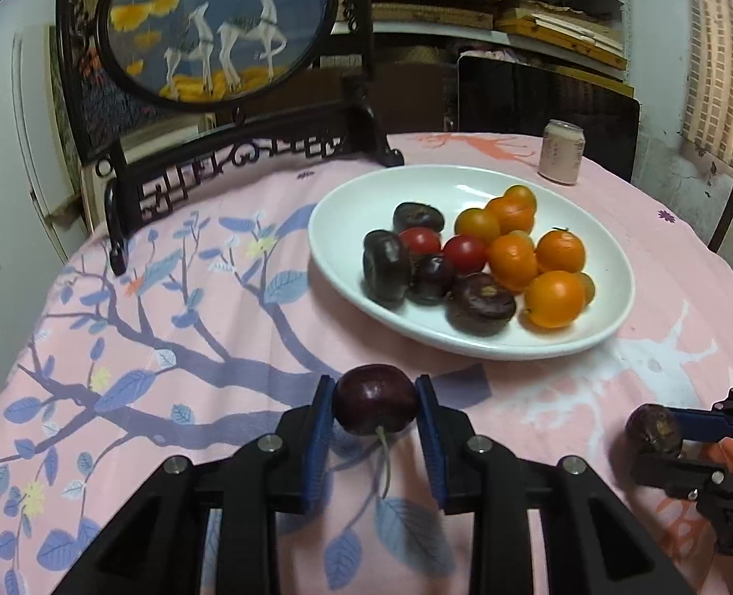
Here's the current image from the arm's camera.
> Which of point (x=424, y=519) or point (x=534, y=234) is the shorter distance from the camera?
Point (x=424, y=519).
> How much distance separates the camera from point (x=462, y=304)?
17.2 cm.
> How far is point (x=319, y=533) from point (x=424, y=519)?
4.6 cm.
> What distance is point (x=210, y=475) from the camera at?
6.9 cm.
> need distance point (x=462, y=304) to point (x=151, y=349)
21.1 cm.
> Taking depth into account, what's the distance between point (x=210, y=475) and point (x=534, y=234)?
30.0 cm.
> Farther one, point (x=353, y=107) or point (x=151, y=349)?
Point (x=353, y=107).
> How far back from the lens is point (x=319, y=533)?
10.8 cm.
